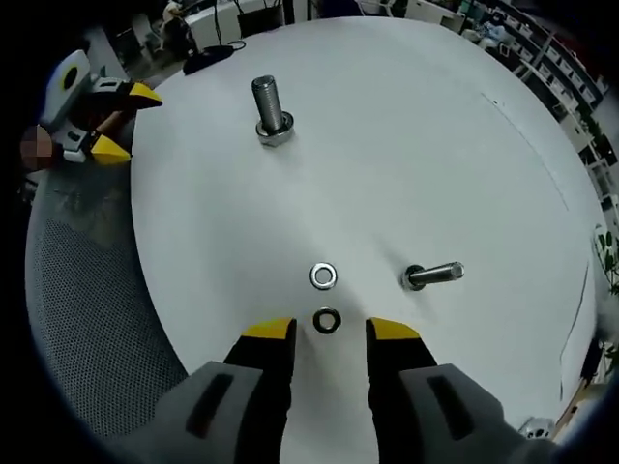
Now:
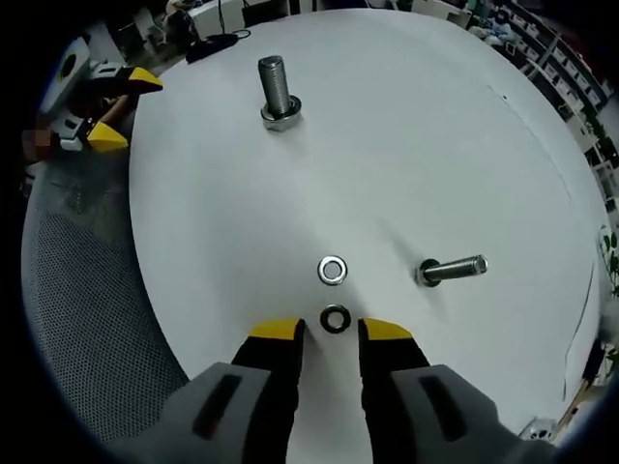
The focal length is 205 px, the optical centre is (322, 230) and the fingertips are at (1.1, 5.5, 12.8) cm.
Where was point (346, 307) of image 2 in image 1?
[336, 310]
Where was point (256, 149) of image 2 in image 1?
[252, 162]
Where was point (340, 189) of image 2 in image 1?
[332, 201]
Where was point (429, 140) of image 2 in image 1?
[419, 150]
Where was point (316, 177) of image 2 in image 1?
[309, 189]
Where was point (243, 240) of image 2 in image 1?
[241, 248]
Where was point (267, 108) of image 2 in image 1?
[261, 125]
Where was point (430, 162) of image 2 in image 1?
[419, 172]
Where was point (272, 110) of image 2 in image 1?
[266, 127]
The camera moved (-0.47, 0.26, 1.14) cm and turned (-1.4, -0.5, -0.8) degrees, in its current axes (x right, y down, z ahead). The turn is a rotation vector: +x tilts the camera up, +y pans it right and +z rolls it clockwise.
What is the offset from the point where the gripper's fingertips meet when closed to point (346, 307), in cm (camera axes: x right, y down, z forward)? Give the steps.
Same point in image 1: (336, 310)
Lens distortion: small
With the camera's turn undone = (336, 310) rotated by (1.4, 0.5, 0.8) degrees = (337, 305)
Shift in x = 337 − 346 = -9 px, too small to triangulate
Estimated depth ≈ 12.5 cm
Right of the camera ≈ 1.6 cm
Down from the camera ≈ 5.0 cm
From the fingertips = (right, down, depth) − fingertips = (1.6, 5.0, 12.5) − (1.1, 5.5, 12.8) = (0.5, -0.5, -0.3) cm
Is that point where the fingertips would close? yes
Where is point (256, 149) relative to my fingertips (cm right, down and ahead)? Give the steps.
Same point in image 1: (252, 162)
Lens distortion: small
With the camera's turn undone = (252, 162) rotated by (1.4, 0.5, 0.8) degrees = (254, 156)
Shift in y = 156 − 149 = 7 px, too small to triangulate
Estimated depth ≈ 16.0 cm
Right of the camera ≈ -5.6 cm
Down from the camera ≈ -7.0 cm
From the fingertips = (right, down, depth) − fingertips = (-5.6, -7.0, 16.0) − (1.1, 5.5, 12.8) = (-6.7, -12.5, 3.2) cm
Is that point where the fingertips would close? no
